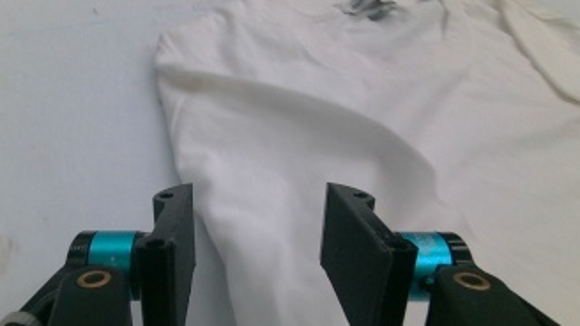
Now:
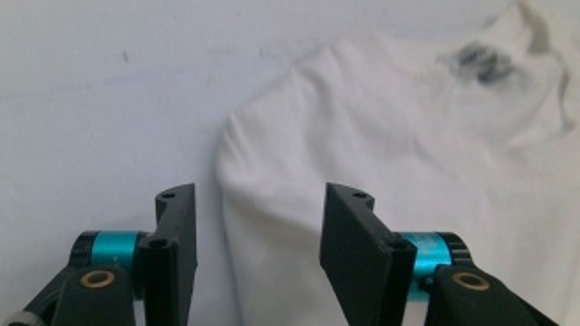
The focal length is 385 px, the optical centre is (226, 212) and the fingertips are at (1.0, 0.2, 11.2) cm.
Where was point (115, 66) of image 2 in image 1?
[88, 16]
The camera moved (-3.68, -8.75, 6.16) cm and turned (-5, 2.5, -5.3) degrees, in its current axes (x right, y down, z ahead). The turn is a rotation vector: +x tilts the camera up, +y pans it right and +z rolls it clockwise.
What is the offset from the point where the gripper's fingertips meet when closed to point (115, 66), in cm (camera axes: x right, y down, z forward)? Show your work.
Match in image 1: (88, 16)
Lens distortion: small
With the camera's turn undone = (88, 16) rotated by (5, -2.5, 5.3) degrees = (83, -46)
Shift in y = -46 - 66 = -112 px
Pixels from centre = -46 - 212 = -258 px
Depth = (focal length × move down - pixels from centre × move ahead) / shift = (385 × (-8.75) - (-258) × 6.16) / (-112) = (-3368.75 - (-1589.28)) / (-112) = -1779.47 / (-112) = 15.9 cm
Right of the camera = (x - centre x) × depth / focal length = (115 - 226) × 15.9 / 385 = -4.6 cm
Down from the camera = (y - centre y) × depth / focal length = (66 - 212) × 15.9 / 385 = -6.0 cm
From the fingertips = (right, down, depth) - fingertips = (-4.6, -6.0, 15.9) - (1.0, 0.2, 11.2) = (-5.6, -6.2, 4.7) cm
Between the fingers? no
